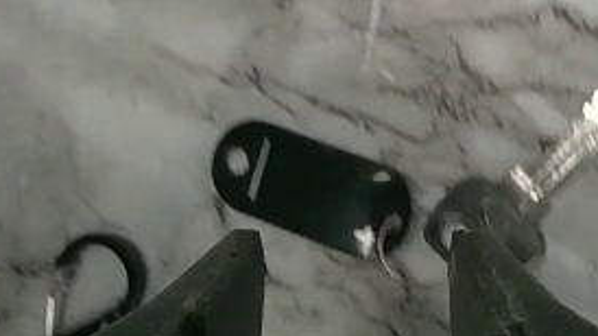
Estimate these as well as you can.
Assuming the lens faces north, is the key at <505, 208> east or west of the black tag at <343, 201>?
east

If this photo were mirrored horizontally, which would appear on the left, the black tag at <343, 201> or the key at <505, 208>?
the key

